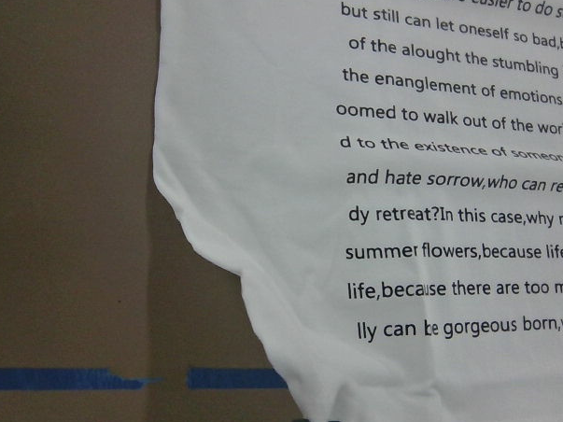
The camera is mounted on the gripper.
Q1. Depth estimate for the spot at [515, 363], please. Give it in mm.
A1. In this image, the depth of the spot at [515, 363] is roughly 259mm.

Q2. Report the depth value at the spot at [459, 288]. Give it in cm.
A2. Along the camera's viewing axis, the spot at [459, 288] is 26.0cm out.

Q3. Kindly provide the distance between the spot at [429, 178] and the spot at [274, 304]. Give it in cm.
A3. The actual distance between the spot at [429, 178] and the spot at [274, 304] is close to 12.7cm.

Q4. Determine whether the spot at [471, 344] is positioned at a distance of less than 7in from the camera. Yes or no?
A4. no

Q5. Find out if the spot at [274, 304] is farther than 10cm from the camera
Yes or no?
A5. yes

